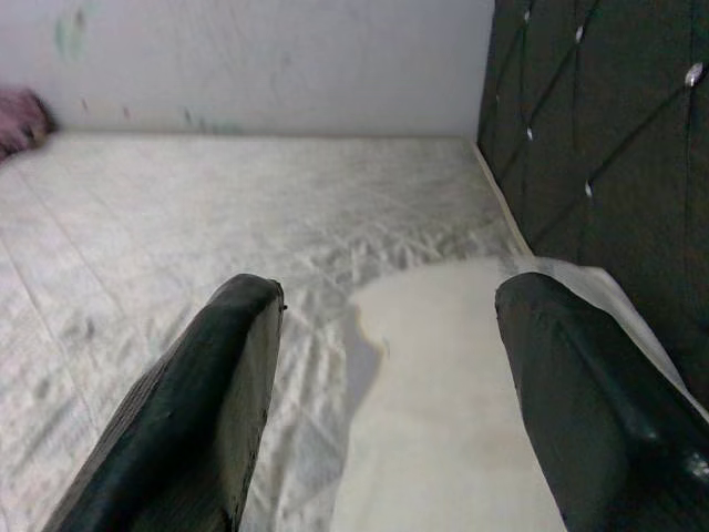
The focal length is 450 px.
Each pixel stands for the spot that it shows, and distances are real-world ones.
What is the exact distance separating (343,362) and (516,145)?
55.4cm

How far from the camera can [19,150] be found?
1175mm

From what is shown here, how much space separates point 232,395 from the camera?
6.6cm

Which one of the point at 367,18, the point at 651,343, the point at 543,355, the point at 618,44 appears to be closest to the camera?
the point at 543,355

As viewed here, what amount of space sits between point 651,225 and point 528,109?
42.8 centimetres

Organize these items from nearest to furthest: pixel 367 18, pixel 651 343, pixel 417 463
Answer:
pixel 417 463 < pixel 651 343 < pixel 367 18

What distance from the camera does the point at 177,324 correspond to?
650mm

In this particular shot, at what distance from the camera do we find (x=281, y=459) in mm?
482

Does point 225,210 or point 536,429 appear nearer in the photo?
point 536,429

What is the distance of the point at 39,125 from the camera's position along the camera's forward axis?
1242mm

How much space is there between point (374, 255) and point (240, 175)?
1.467 ft

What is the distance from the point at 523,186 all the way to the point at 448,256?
0.203m

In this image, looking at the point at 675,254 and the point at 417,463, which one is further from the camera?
the point at 675,254

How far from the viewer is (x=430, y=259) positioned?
2.526 feet

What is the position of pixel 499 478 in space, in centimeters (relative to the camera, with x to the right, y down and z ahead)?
(9.4, 14.2, 29.7)

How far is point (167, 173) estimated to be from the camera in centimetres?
106.8

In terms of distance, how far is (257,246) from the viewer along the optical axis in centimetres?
81.0

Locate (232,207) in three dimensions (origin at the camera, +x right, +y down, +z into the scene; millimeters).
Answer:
(-253, -110, 930)

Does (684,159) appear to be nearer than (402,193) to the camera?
Yes

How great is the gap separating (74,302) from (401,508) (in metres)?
0.615

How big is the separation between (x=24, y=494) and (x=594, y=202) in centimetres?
70.2

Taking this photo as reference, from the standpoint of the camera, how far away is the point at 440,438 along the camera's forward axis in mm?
314

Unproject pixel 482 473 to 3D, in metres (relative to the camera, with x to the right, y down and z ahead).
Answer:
(0.083, 0.139, 0.297)
